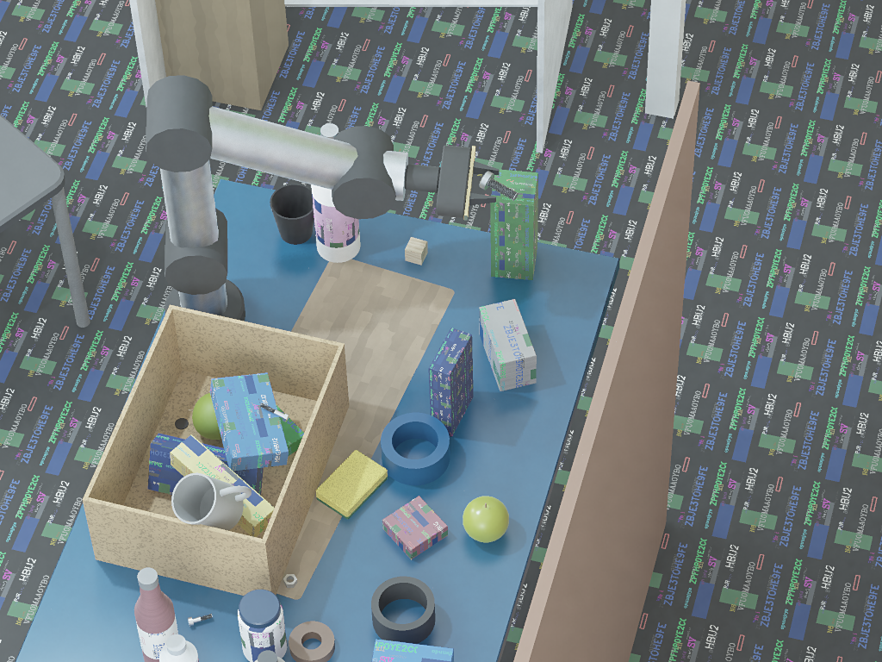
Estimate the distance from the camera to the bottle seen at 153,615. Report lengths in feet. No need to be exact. 14
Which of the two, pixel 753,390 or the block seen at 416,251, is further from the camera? pixel 753,390
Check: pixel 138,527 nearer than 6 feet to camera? Nope.
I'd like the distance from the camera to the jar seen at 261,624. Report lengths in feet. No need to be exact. 14
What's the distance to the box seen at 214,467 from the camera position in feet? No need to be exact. 14
